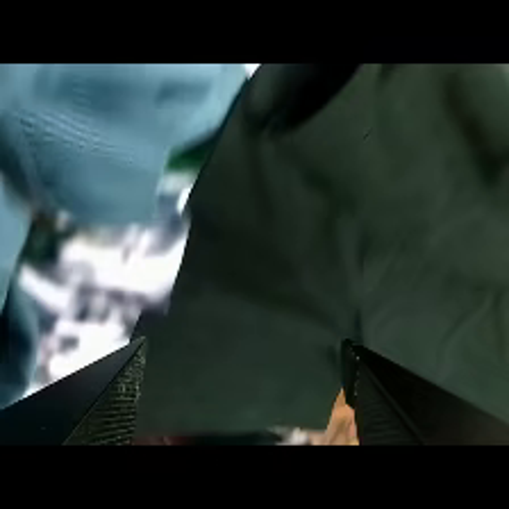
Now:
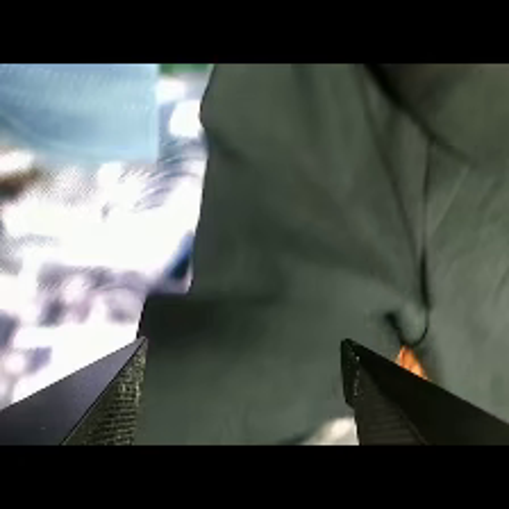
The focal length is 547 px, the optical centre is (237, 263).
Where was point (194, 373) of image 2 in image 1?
[164, 376]
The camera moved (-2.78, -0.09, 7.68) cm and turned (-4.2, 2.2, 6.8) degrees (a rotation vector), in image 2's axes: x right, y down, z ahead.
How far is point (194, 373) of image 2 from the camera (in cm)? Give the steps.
Match in image 1: (164, 376)
Lens distortion: small
Corrected for the turn = (164, 376) rotated by (4.2, -2.2, -6.8) degrees = (155, 344)
Disparity in x = 155 - 194 = -39 px
Pixels from centre = 155 - 237 = -82 px
Depth = (focal length * move right - pixels from centre * move ahead) / disparity = (547 * (-2.78) - (-82) * 7.68) / (-39) = (-1520.66 - (-629.76)) / (-39) = -890.9 / (-39) = 22.8 cm
